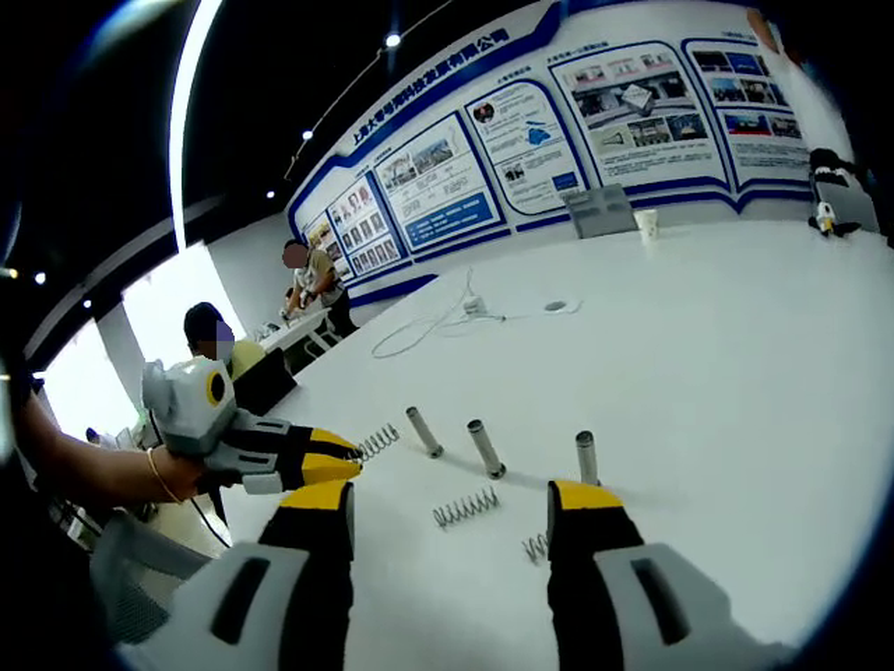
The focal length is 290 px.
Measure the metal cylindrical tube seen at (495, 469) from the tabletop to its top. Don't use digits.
two inches
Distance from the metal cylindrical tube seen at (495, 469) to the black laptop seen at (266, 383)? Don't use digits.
twenty-five inches
